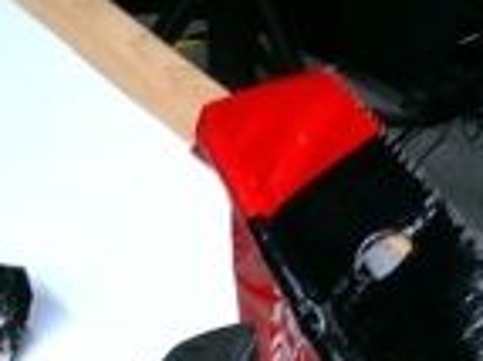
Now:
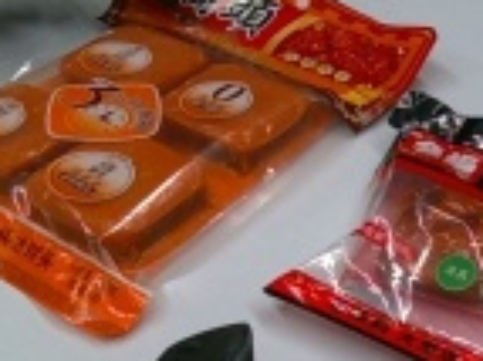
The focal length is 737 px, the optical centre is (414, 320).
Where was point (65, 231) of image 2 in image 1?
out of view
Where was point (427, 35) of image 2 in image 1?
out of view
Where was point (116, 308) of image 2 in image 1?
out of view
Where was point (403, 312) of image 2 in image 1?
out of view
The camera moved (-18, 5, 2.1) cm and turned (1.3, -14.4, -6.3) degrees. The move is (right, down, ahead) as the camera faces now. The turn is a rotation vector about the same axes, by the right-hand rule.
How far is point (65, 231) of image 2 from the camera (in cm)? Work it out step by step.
Same point in image 1: out of view, so can't triangulate
Depth by eye ≈ 30.3 cm
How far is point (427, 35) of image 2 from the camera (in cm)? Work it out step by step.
Same point in image 1: out of view, so can't triangulate
Depth by eye ≈ 42.1 cm
